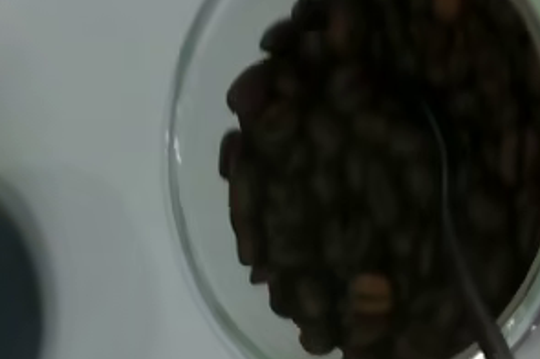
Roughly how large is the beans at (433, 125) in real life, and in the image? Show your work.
Actual size ≈ 6.8 cm
Opposite edges: (258, 283), (529, 40)
Size in pixels = √((529 − 258)² + (283 − 40)²) = 364 px
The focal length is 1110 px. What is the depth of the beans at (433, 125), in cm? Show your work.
Distance from the camera = focal length × actual size / size in pixels = 1110 × 6.8 / 364 = 20.7 cm
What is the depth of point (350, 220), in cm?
20.5
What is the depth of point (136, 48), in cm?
34.4
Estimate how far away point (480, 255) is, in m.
0.196
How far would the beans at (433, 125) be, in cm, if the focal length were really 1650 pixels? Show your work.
Distance from the camera = focal length × actual size / size in pixels = 1650 × 6.8 / 364 = 30.8 cm
